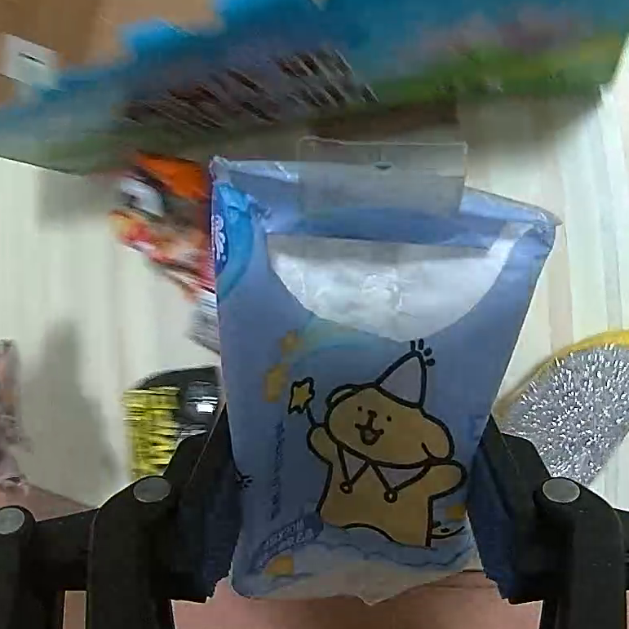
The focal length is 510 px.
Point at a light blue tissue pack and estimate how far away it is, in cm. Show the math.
Location: (356, 426)
Edge pixels: (223, 377), (500, 381)
Size in the image = √((500 − 223)² + (381 − 377)²) = 277 px
Actual size ≈ 4.7 cm
Distance = focal length × actual size / size in the image = 510 × 4.7 / 277 = 8.7 cm
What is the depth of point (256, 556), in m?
0.091
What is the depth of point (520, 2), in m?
0.135
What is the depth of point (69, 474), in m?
0.287
